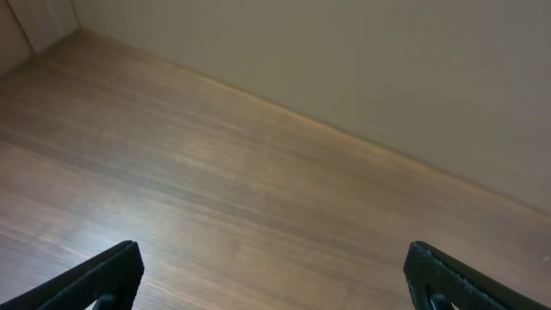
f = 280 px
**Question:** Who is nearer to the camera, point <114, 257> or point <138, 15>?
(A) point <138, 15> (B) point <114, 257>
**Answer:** (B) point <114, 257>

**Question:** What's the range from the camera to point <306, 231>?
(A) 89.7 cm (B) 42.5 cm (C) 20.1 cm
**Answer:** (B) 42.5 cm

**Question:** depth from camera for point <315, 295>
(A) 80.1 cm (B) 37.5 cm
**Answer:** (B) 37.5 cm

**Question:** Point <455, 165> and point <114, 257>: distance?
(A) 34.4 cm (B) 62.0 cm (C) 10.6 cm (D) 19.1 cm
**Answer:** (B) 62.0 cm

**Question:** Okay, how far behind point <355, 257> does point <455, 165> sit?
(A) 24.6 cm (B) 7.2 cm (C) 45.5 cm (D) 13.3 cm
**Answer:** (D) 13.3 cm

